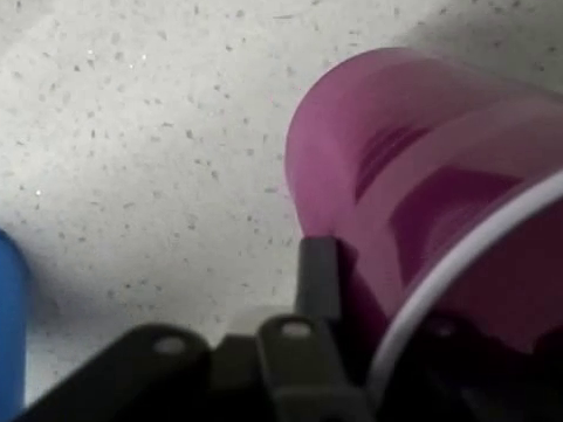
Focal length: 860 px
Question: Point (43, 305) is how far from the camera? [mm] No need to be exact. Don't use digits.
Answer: Three hundred twenty millimetres.

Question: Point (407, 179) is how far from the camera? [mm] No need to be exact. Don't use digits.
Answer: One hundred forty-six millimetres.

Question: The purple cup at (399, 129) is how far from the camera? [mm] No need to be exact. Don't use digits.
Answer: One hundred seventy millimetres.

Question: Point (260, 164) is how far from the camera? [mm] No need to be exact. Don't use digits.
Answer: Three hundred two millimetres.

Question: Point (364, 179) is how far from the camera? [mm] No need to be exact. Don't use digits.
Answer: One hundred sixty-five millimetres.

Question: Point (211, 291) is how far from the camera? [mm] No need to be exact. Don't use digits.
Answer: Three hundred twenty-five millimetres.

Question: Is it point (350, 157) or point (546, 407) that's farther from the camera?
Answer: Point (350, 157).

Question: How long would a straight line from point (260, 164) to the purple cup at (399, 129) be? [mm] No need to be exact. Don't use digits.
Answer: One hundred thirty-five millimetres.

